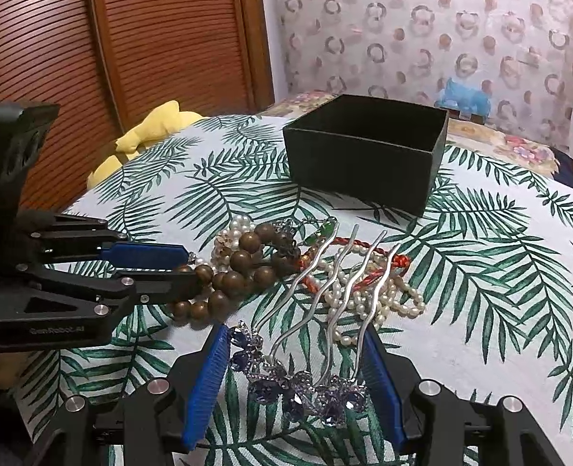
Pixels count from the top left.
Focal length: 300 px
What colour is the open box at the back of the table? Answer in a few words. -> Black
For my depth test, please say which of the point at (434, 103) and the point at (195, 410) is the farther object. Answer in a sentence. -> Of the two, the point at (434, 103) and the point at (195, 410), the farther is the point at (434, 103).
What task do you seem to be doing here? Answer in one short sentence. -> I seem to be picking up a shiny beaded hair accessory from a table, perhaps to put it in the black box.
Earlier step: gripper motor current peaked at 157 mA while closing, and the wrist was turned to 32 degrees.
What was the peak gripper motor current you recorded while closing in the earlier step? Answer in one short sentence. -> The gripper motor current peaked at 157 mA.
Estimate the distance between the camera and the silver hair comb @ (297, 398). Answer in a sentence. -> In this image, the depth of the silver hair comb @ (297, 398) is roughly 96 millimetres.
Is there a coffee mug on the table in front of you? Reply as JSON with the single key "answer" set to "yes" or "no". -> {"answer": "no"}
